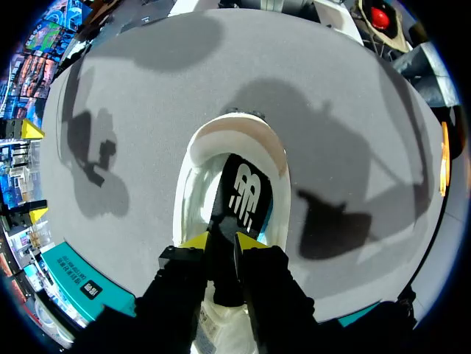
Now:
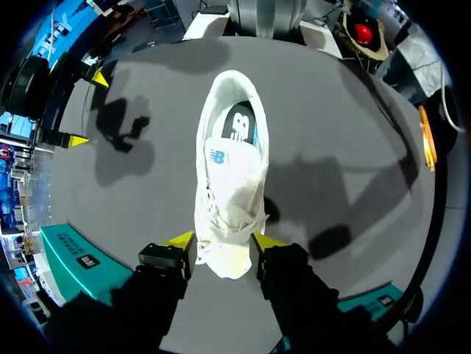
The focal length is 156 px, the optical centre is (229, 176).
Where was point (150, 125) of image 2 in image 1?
[117, 154]
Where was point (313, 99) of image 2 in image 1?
[345, 121]
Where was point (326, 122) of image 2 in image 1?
[356, 158]
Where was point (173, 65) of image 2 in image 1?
[141, 59]
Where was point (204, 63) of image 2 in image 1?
[183, 52]
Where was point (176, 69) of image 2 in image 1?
[144, 66]
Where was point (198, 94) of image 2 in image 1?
[173, 107]
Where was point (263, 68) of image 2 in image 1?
[274, 61]
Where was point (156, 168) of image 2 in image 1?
[133, 212]
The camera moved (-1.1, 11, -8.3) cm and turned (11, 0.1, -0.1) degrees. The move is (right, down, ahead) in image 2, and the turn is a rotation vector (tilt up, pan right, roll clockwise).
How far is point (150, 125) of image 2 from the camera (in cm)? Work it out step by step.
In image 1: (117, 154)
Lens distortion: too large to triangulate
Depth by eye ≈ 28.4 cm
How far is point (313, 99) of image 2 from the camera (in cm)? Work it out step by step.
In image 1: (345, 121)
Lens distortion: too large to triangulate
Depth by eye ≈ 25.1 cm
